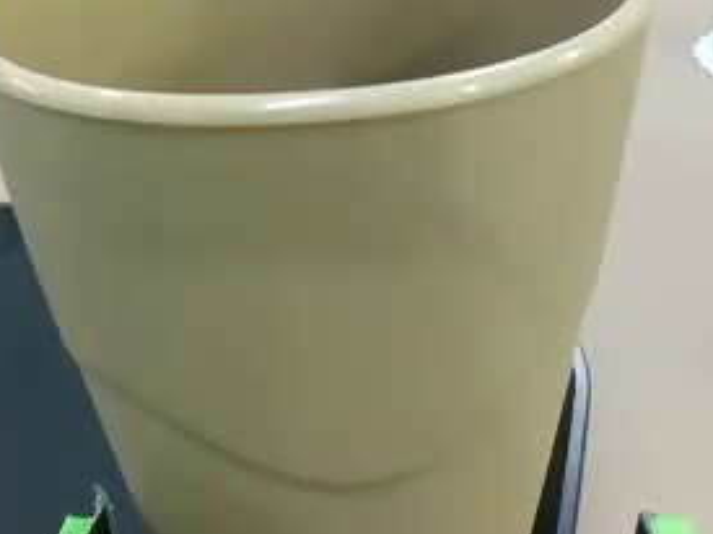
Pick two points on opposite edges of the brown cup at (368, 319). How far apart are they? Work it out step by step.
Actual size ≈ 6.7 cm
Edges: (32, 253), (569, 360)
Size in the image = √((569 − 32)² + (360 − 253)²) = 548 px
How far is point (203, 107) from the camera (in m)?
0.08
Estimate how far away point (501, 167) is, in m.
0.09
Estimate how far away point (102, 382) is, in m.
0.12
